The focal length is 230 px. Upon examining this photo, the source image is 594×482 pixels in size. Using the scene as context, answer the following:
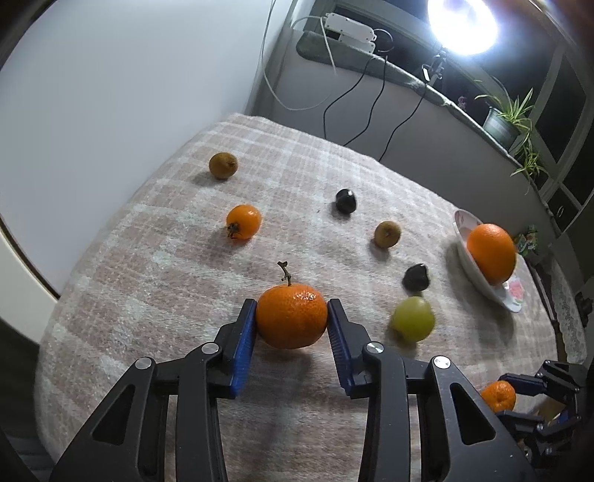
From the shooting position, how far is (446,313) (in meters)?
0.175

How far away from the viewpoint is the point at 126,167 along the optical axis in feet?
0.505

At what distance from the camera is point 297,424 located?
0.093 meters

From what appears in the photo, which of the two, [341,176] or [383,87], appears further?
[383,87]

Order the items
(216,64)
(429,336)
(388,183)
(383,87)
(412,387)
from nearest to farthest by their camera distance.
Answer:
(412,387) < (429,336) < (216,64) < (388,183) < (383,87)

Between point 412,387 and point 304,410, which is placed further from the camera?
point 304,410

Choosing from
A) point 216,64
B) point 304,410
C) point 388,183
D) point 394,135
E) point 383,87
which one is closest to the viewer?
point 304,410

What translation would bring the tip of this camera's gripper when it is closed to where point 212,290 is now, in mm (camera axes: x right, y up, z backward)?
(-49, 8, -1)

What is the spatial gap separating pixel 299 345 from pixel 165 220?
131 millimetres

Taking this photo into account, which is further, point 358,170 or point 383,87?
point 383,87

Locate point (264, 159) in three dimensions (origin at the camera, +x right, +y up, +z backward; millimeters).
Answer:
(-32, 100, -247)

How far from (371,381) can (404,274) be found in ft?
0.505

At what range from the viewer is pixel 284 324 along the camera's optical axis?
99 millimetres

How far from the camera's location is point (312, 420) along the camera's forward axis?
0.096m

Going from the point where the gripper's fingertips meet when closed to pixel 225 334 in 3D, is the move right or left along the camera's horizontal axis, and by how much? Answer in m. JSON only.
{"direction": "left", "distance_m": 0.028}

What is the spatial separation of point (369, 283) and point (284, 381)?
0.104 metres

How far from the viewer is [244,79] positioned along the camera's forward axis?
34.6 cm

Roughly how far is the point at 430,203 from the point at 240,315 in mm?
353

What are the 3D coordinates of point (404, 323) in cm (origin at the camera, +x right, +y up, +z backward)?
(7.7, -5.3, -13.8)

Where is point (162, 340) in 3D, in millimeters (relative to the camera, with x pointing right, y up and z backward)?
(-70, -51, -101)

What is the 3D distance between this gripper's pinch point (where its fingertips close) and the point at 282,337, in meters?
0.032

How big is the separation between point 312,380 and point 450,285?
19.5 cm

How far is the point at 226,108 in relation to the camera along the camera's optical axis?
33.4cm

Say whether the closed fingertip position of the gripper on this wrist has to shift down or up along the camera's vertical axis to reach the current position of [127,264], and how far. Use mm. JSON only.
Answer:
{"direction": "up", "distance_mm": 23}

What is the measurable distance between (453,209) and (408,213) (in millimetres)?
180

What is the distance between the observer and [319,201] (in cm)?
22.5

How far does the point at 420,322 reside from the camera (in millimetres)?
135
